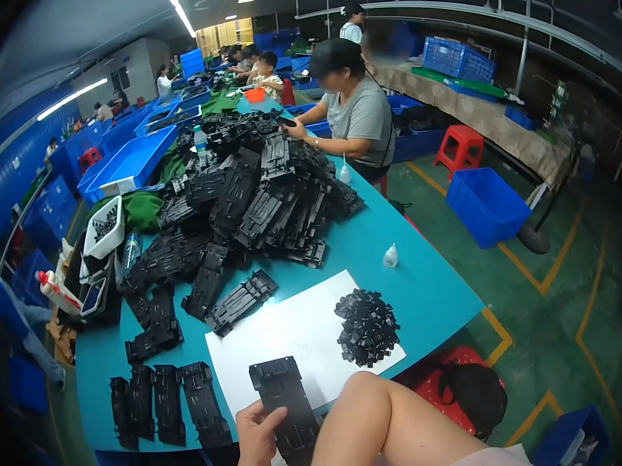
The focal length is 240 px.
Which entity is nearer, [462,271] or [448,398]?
[448,398]

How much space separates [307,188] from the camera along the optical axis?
0.59 metres

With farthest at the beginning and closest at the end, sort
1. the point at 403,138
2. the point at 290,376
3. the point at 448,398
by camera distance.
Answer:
1. the point at 403,138
2. the point at 448,398
3. the point at 290,376

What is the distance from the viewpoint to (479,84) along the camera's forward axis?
5.109 feet

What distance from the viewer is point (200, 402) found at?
36.2 centimetres

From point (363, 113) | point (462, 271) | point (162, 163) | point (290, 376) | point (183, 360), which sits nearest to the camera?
point (290, 376)

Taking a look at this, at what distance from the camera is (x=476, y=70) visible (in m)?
1.83

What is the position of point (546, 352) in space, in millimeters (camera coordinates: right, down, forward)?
(1515, 819, 833)

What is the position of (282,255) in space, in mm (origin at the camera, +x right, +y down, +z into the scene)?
(-73, 57, 611)

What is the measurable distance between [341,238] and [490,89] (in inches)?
89.54

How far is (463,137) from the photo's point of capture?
161.4 cm

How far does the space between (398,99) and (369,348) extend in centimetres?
326.3

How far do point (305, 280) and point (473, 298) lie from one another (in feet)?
1.38

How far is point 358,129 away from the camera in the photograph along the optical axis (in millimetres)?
880

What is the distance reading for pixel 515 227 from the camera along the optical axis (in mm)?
1360

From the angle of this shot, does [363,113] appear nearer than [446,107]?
Yes

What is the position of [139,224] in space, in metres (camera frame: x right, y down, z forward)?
(-0.611, -0.026, 0.692)

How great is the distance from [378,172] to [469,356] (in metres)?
0.94

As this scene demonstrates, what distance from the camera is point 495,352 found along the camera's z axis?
3.092 ft

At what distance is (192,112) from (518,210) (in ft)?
8.35

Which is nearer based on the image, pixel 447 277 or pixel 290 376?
pixel 290 376

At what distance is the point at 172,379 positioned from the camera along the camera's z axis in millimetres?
394

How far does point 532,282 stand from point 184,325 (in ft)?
6.64
